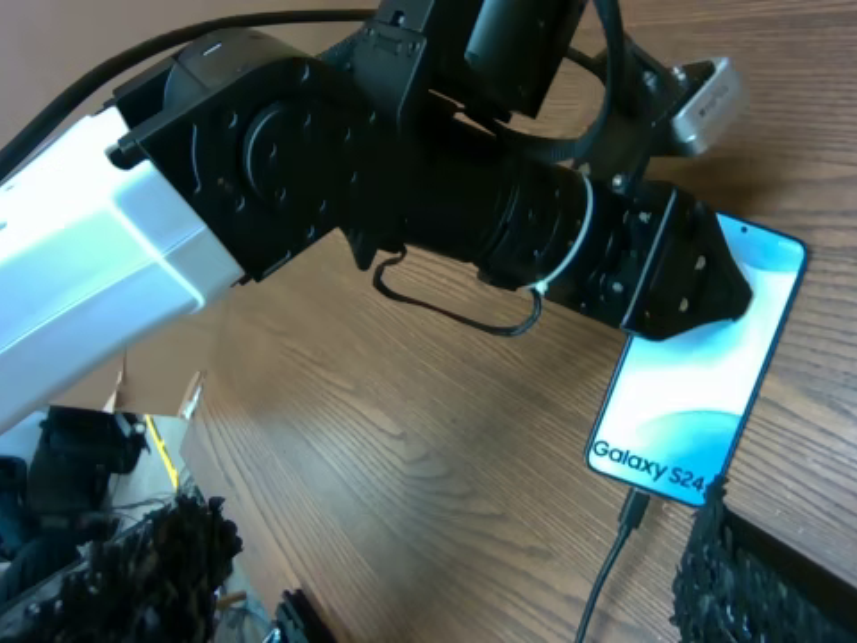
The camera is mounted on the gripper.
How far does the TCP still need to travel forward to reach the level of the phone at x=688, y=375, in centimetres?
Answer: 21.9 cm in the pointing direction.
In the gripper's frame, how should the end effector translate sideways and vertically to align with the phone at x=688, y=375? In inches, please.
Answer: Move the gripper 5.1 in to the right and 3.8 in down.
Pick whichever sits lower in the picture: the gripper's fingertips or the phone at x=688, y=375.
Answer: The gripper's fingertips are lower in the picture.
